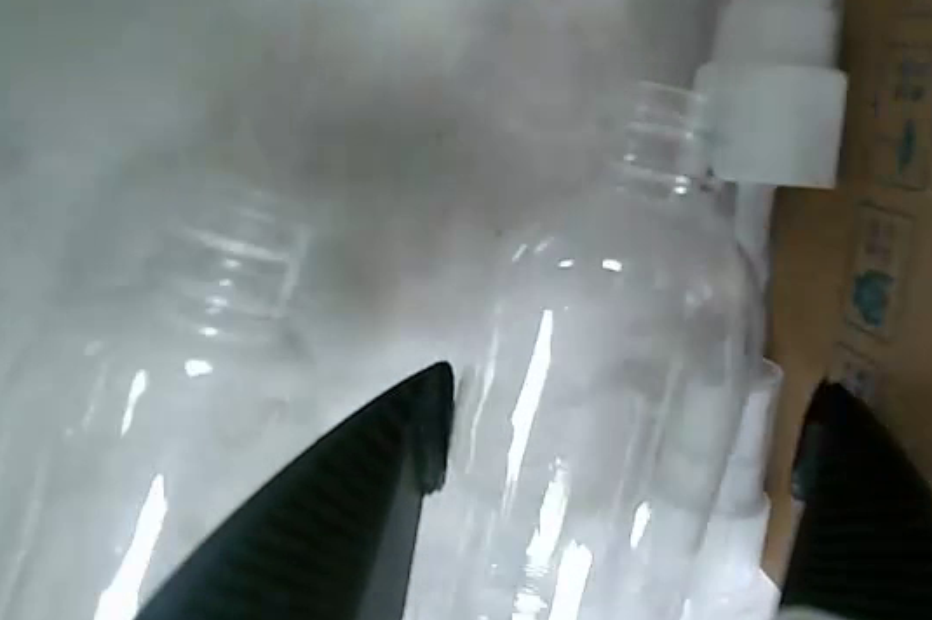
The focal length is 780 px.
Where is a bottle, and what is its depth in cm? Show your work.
Location: (560, 539)
Edge pixels: (475, 391), (723, 467)
Apparent size = √((723 - 475)² + (467 - 391)²) = 259 px
Actual size ≈ 5.3 cm
Depth = focal length · actual size / apparent size = 780 · 5.3 / 259 = 16.0 cm
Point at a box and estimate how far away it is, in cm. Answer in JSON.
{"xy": [920, 288], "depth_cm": 11.7}
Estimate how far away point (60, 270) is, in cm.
13.1
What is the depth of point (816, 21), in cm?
12.8
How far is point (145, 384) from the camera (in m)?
0.140
